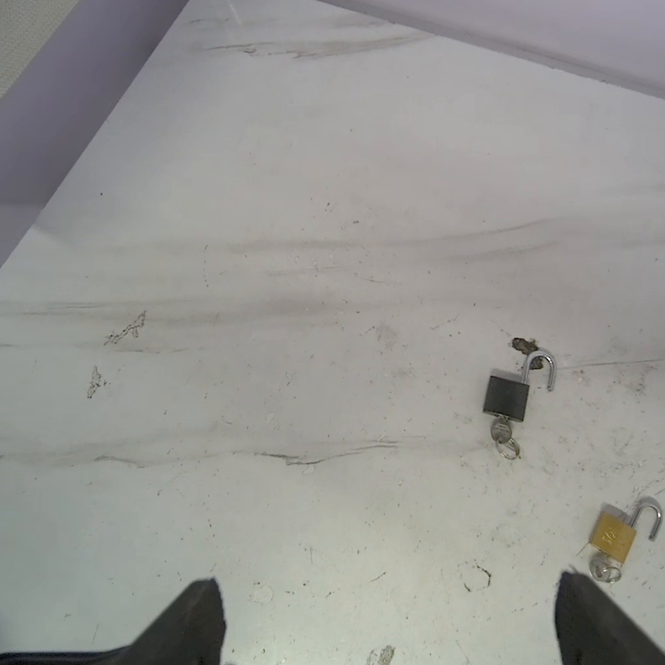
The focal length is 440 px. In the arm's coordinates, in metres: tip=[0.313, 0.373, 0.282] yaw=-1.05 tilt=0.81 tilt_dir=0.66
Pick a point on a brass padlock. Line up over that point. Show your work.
Brass padlock: at (612, 535)
Going straight down, the gripper lands at: (429, 534)
Gap right in the picture: about 0.132 m
Gap up in the picture: about -0.001 m
Picture right, in the arm's axes = (cos(yaw), sin(yaw)) = (cos(-1.05), sin(-1.05)) = (0.498, -0.867)
Picture up, in the arm's axes = (-sin(yaw), cos(yaw)) = (0.867, 0.498)
Move = gap right * picture right + gap up * picture up = 0.132 * (0.498, -0.867) + (-0.001) * (0.867, 0.498) = (0.065, -0.115) m
Target = tip + move = (0.313, 0.373) + (0.065, -0.115) = (0.378, 0.258) m
Length of the move = sqrt(0.065^2 + (-0.115)^2) = 0.132 m
Lined up before moving (within 0.02 m)? 0.132 >= 0.02, so no
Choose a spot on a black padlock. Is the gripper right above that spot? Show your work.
Black padlock: at (507, 396)
Going straight down, the gripper lands at: (429, 534)
Gap right in the picture: about 0.068 m
Gap up in the picture: about 0.096 m
Picture right, in the arm's axes = (cos(yaw), sin(yaw)) = (cos(-1.05), sin(-1.05)) = (0.498, -0.867)
Picture up, in the arm's axes = (-sin(yaw), cos(yaw)) = (0.867, 0.498)
Move = gap right * picture right + gap up * picture up = 0.068 * (0.498, -0.867) + 0.096 * (0.867, 0.498) = (0.117, -0.011) m
Target = tip + move = (0.313, 0.373) + (0.117, -0.011) = (0.430, 0.362) m
Length of the move = sqrt(0.117^2 + (-0.011)^2) = 0.118 m
Lined up (within 0.02 m)? 0.118 >= 0.02, so no
